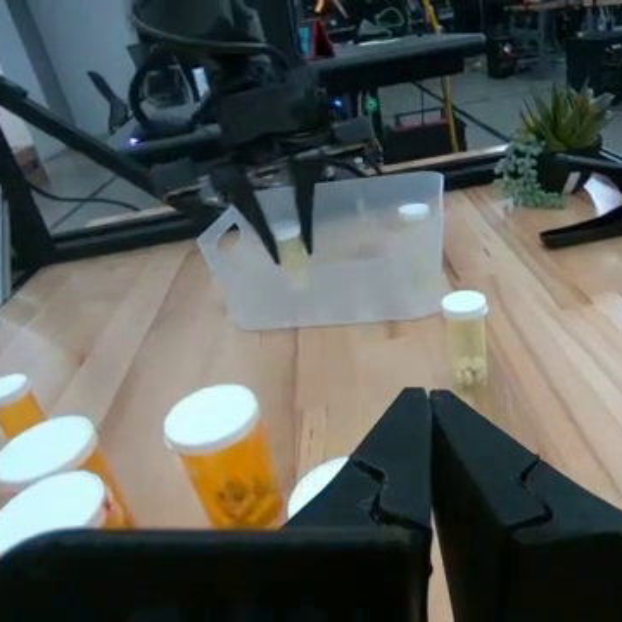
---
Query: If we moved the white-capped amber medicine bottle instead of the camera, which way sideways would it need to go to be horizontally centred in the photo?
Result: Left.
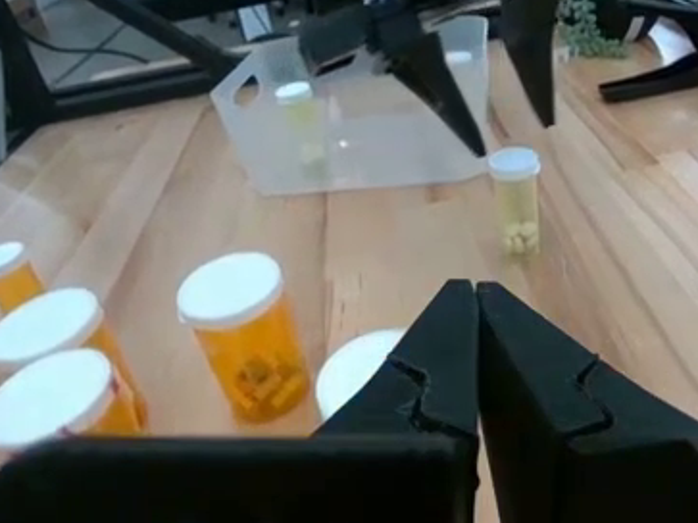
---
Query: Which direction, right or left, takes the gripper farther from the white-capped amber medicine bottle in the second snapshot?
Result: Right.
